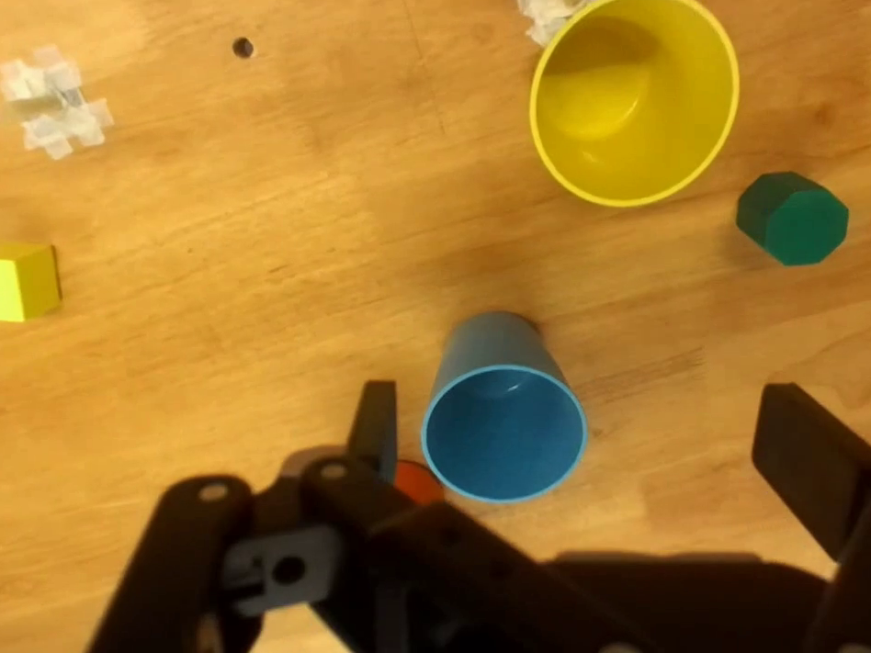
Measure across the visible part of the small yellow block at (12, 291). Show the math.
Real size ≈ 4.2 cm
Edges: (4, 242), (17, 321)
Size in pixels = sqrt((17 - 4)^2 + (321 - 242)^2) = 80 px
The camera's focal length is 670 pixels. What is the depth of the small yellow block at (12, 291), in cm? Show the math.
Depth = focal length * real size / size in pixels = 670 * 4.2 / 80 = 35.2 cm
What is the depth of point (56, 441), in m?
0.41
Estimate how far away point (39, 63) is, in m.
0.32
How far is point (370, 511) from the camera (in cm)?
10.4
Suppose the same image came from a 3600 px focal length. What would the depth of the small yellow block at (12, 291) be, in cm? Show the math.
Depth = focal length * real size / size in pixels = 3600 * 4.2 / 80 = 189.0 cm
